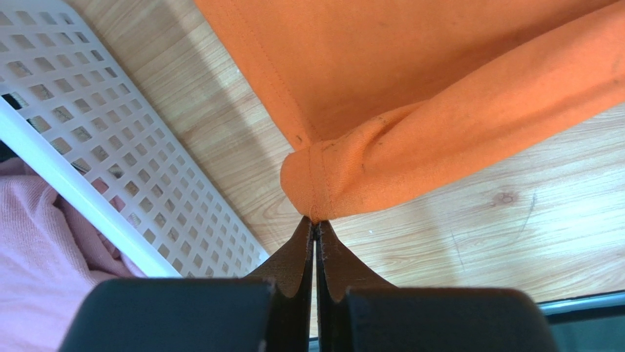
I'd like to know the distance between the point at <514, 314> and the point at <369, 75>. Report lengths in centimetres. Tell me briefly.
approx 16.4 cm
is the point at <601, 211> more distant from the lens than the point at <282, 248>
True or false?
true
What distance separates the point at <378, 39> from the camera, in centimetres? Tell me briefly.
Estimated at 16.7 cm.
What's the distance from my viewpoint to the point at <514, 314>, in centimetres? Tell me briefly.
3.1 cm, roughly.
How far away does the point at <173, 94> sit from the point where this was shot, in centimetres? Tell me briefly.
Roughly 20.7 cm from the viewpoint.
how far between the point at <601, 211> and the point at <282, 248>
Report lengths in centimetres. Tell me briefly.
I get 22.1 cm.
What is the depth value of the point at <105, 66>, in centimetres? Tell me briefly.
Somewhere near 17.8 cm.
